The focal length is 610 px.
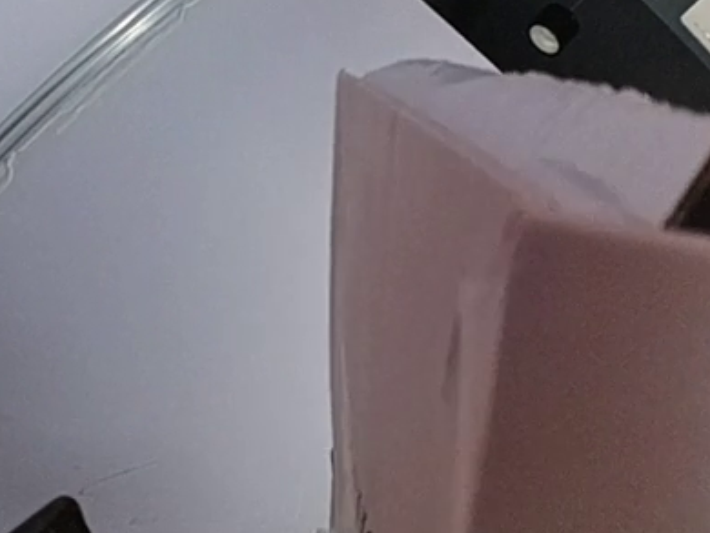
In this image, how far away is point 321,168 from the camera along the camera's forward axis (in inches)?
30.62

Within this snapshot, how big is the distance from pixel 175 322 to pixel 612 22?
2.573 m

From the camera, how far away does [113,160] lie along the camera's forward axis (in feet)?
2.482

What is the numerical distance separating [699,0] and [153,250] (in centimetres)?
182.5

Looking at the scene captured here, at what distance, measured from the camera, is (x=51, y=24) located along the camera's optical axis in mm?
659

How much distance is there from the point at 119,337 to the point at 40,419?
0.154 meters

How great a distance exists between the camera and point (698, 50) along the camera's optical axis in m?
1.951

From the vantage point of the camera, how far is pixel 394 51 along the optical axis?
810mm

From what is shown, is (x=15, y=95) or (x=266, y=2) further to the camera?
(x=266, y=2)

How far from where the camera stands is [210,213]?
0.757m

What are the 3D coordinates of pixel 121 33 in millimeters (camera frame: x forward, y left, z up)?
(762, 324, 319)

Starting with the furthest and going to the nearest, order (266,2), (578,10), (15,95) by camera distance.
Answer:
(578,10) → (266,2) → (15,95)

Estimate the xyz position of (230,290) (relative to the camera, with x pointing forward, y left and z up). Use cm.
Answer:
(74.6, 15.4, -3.0)

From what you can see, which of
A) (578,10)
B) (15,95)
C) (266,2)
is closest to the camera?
(15,95)

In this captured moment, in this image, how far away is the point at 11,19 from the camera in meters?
0.592

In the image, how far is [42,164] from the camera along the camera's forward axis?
0.747 metres

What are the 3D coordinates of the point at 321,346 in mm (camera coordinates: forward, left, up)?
(746, 41, -98)

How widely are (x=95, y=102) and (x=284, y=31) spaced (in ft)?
0.921

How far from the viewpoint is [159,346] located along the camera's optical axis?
2.389 feet

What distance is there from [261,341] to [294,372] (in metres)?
0.055

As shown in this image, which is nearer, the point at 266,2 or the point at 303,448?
the point at 303,448

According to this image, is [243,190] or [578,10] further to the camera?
[578,10]

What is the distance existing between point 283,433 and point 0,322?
1.302 feet
